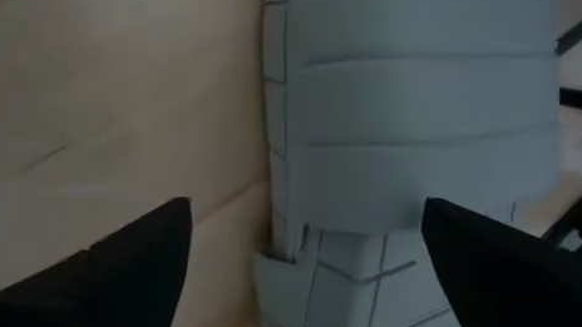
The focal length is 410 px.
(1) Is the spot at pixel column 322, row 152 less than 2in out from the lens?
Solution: No
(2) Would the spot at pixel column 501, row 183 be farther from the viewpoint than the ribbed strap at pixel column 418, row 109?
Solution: Yes
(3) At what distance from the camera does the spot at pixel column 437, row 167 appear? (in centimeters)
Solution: 13.0cm
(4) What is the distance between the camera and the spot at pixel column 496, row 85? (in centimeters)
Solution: 13.9cm
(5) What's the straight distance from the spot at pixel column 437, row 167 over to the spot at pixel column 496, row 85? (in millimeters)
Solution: 38mm
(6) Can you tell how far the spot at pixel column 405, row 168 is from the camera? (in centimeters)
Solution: 12.6cm
